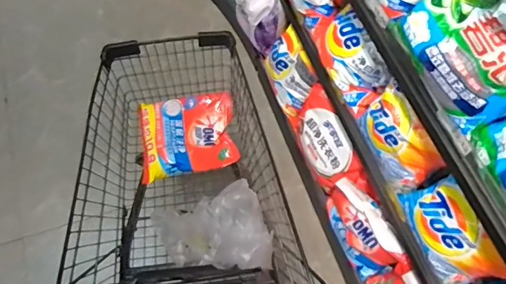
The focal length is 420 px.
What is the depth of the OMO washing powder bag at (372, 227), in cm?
121.4
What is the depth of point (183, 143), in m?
1.141
